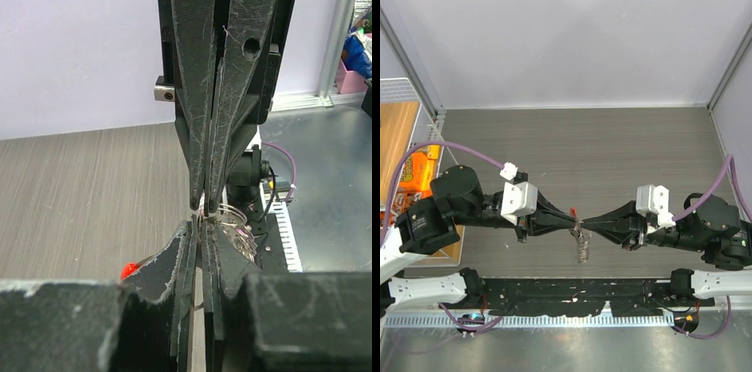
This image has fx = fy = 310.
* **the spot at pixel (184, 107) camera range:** 178mm.
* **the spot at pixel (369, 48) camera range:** 717mm.
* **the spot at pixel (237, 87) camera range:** 151mm.
